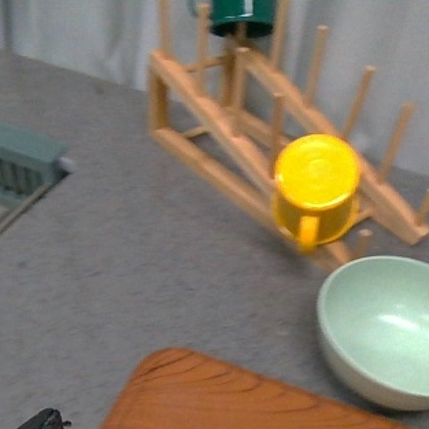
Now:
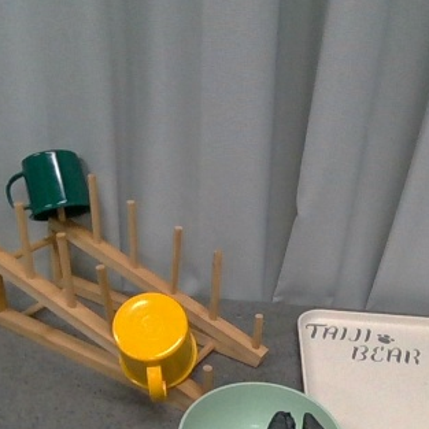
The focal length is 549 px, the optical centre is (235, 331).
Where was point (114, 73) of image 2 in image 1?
out of view
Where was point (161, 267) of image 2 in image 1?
[335, 113]
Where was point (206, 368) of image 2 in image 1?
[363, 232]
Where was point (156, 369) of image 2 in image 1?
[313, 220]
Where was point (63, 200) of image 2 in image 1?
[248, 14]
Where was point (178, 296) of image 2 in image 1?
[347, 150]
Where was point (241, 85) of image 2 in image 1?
out of view
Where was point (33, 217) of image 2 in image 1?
[211, 29]
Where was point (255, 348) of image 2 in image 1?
[417, 225]
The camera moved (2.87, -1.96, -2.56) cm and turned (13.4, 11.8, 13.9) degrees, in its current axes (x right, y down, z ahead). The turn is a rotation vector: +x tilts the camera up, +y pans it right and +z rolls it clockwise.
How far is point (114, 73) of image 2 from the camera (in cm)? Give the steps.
Match in image 1: out of view, so can't triangulate
Estimated depth: about 60.8 cm
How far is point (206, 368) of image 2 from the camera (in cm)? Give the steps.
Match in image 1: (363, 232)
Lens distortion: small
Corrected for the turn = (363, 232) rotated by (-13.4, -11.8, -13.9) degrees = (236, 348)
Parallax in x = 236 - 206 = 30 px
Pixels from centre = 236 - 235 = 1 px
Depth = (focal length * move right - pixels from centre * move ahead) / parallax = (549 * 2.87 - 1 * (-2.56)) / 30 = (1575.63 - (-2.56)) / 30 = 1578.19 / 30 = 52.6 cm
